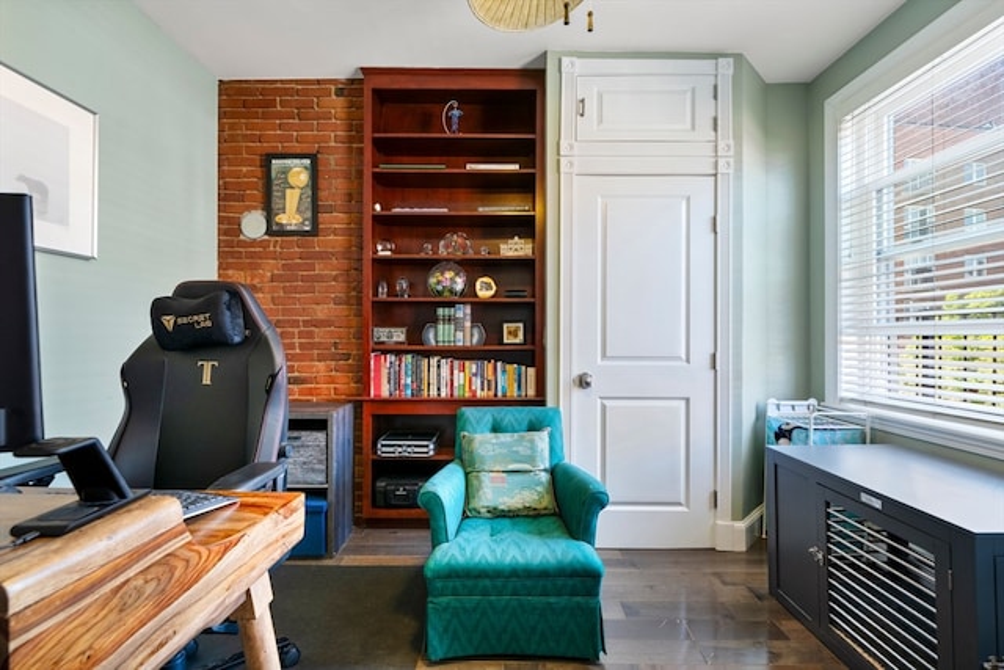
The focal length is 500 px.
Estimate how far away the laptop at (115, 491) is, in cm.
61.2
